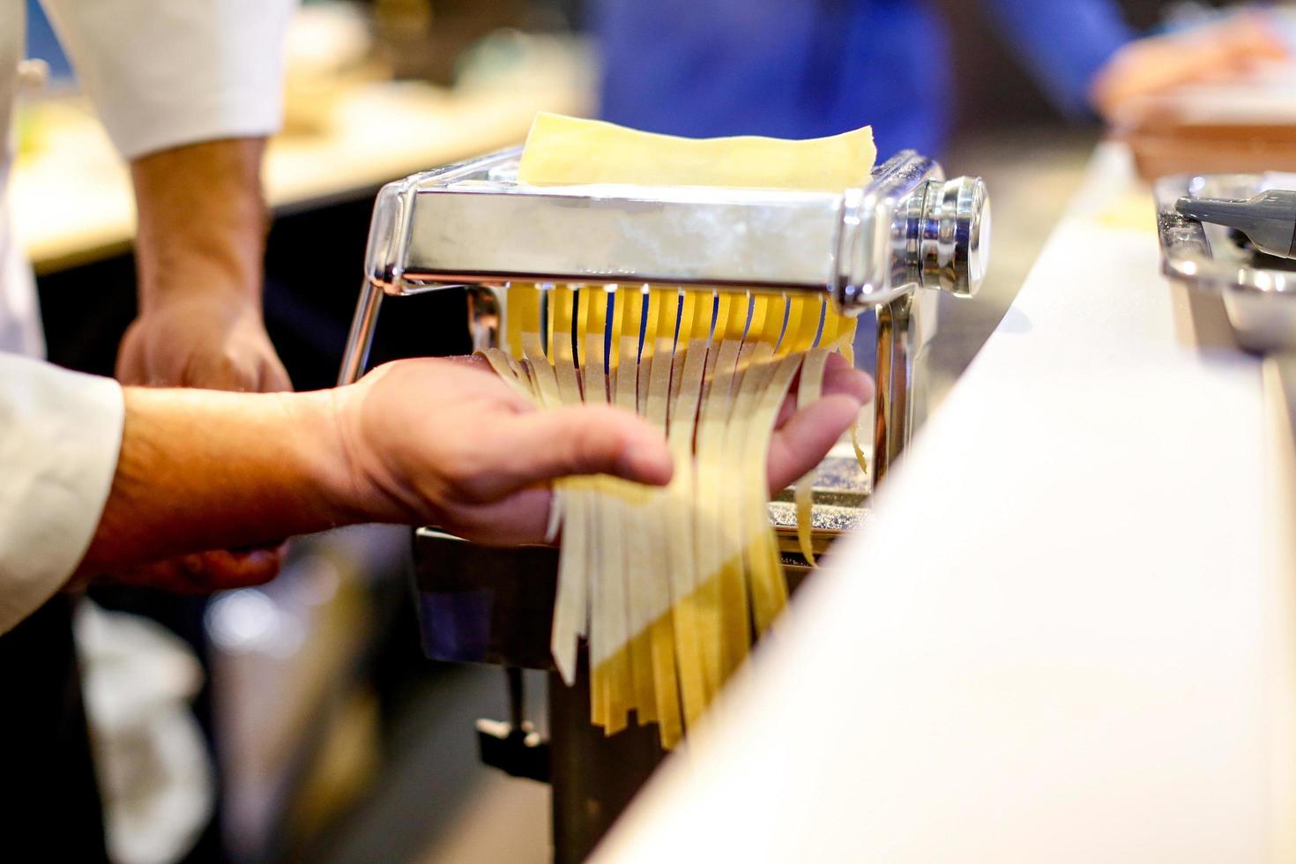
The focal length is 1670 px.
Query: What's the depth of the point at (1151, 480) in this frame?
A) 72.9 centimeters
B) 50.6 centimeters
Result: B)
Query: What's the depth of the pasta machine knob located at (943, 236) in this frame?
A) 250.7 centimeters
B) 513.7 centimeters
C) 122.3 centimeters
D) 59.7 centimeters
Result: D)
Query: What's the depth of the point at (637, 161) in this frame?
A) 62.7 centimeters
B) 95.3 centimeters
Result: A)
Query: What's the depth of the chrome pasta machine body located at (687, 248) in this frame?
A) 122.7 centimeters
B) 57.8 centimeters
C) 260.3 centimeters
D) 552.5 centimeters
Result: B)
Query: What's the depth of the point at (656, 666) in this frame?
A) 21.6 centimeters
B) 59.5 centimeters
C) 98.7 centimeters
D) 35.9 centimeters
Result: B)
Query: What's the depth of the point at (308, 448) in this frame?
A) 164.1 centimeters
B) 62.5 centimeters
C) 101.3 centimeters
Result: B)
